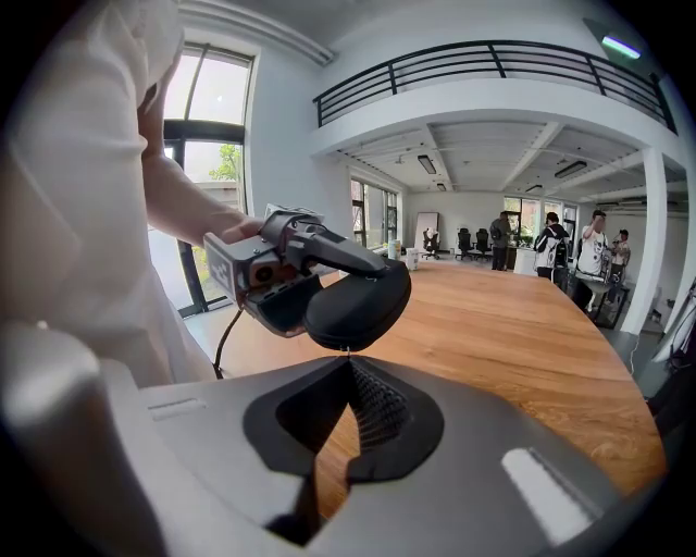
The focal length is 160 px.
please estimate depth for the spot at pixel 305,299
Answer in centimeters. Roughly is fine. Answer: 19 centimeters.
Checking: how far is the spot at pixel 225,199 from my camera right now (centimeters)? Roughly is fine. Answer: 200 centimeters.
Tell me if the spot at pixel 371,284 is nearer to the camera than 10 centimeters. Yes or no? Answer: No.
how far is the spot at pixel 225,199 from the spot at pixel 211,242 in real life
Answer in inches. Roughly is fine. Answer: 110 inches.
